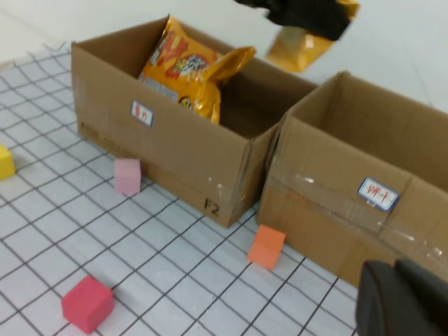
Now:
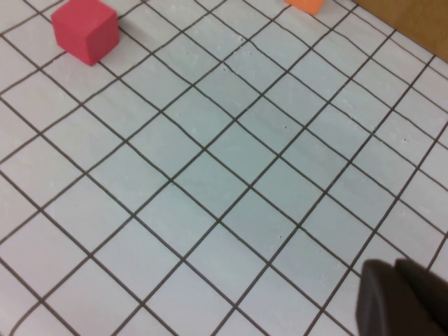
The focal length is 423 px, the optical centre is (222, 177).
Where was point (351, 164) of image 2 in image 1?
out of view
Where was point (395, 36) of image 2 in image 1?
[338, 283]
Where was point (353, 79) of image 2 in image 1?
[306, 328]
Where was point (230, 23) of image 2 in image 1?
[203, 283]
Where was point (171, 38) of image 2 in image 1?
[156, 301]
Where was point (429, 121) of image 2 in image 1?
out of view
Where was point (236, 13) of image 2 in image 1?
[209, 273]
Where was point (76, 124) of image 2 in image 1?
out of view
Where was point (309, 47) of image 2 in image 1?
[267, 300]
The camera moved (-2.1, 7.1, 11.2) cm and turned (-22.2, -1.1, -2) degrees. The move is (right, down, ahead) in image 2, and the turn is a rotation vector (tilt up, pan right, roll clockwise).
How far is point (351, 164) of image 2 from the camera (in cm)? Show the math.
Match in image 1: out of view, so can't triangulate
Depth ≈ 36.3 cm
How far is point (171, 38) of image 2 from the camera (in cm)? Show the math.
Match in image 1: (156, 301)
Lens distortion: small
Without the rotation = (156, 301) rotated by (22.2, 1.1, 2) degrees = (165, 131)
Shift in y = 131 - 38 = 93 px
Pixels from centre = 131 - 177 = -46 px
Depth = (focal length · move down - pixels from centre · move ahead) / shift = (423 · 7.1 - (-46) · 11.2) / 93 = (3003.3 - (-515.2)) / 93 = 3518.5 / 93 = 37.8 cm
